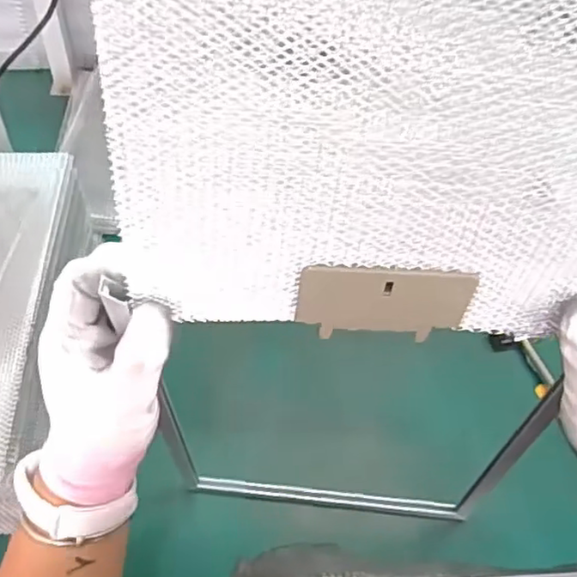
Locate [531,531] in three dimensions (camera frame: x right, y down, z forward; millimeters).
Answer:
(221, 221, 555)

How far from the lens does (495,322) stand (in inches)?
12.61

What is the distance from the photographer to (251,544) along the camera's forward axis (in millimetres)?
547

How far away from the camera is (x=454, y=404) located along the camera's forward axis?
2.184 feet

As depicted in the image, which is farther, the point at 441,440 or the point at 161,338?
the point at 441,440

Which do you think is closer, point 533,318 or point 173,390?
point 533,318

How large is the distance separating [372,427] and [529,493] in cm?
16.4

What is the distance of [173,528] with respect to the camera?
0.548m

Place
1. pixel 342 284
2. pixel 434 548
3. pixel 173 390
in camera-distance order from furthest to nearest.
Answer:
1. pixel 173 390
2. pixel 434 548
3. pixel 342 284

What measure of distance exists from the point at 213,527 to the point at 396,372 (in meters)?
0.252

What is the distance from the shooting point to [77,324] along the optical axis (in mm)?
294

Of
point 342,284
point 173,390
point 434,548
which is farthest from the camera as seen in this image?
point 173,390

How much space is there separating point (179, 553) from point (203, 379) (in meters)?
0.163

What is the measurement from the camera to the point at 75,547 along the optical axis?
0.339 metres

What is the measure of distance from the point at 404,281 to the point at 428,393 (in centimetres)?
40.4

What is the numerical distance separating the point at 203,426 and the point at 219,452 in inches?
1.19

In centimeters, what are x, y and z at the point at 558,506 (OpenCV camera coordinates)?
(24.3, 19.6, 54.9)

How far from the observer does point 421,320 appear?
1.051 feet

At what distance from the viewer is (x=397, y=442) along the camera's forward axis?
2.120ft

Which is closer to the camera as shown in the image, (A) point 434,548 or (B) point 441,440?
(A) point 434,548

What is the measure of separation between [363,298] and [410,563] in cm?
34.0

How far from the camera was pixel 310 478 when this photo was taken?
0.623 metres

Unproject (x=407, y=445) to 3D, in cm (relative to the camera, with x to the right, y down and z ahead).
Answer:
(12.6, 16.6, 64.7)
